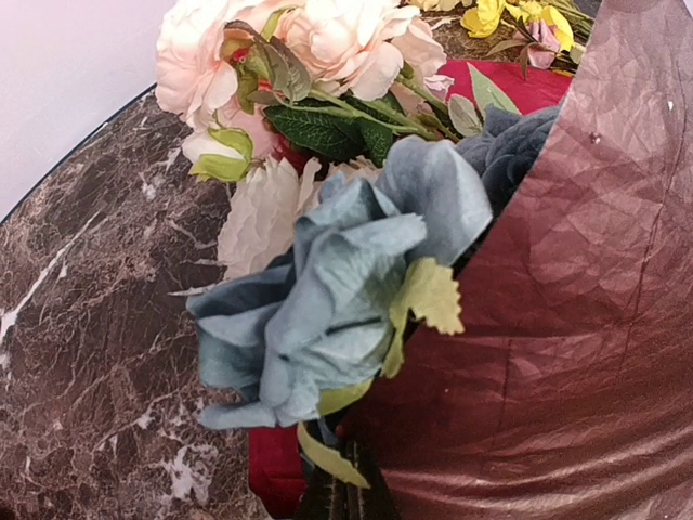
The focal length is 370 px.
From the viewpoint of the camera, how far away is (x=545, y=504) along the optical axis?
0.105 metres

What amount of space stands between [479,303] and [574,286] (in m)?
0.030

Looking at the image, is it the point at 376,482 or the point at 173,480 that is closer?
the point at 376,482

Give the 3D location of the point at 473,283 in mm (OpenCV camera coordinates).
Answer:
(34, 5, 87)

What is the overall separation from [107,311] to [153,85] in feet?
0.710

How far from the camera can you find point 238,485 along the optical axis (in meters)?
0.144

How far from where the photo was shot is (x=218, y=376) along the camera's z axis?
0.090 metres

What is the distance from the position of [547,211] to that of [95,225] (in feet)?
0.795

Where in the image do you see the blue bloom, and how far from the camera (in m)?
(336, 298), 0.076 m

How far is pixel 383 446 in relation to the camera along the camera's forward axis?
0.340 ft

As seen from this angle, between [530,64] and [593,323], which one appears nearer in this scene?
[593,323]

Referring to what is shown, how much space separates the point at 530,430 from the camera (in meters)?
0.104

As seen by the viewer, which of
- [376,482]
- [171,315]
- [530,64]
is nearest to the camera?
[376,482]

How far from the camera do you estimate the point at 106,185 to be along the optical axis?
218 mm

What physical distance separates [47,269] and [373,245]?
23.0 centimetres

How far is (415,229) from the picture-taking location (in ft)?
0.249

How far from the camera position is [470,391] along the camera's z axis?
99 mm

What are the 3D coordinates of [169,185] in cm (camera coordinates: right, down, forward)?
(-10.6, -4.8, 21.6)
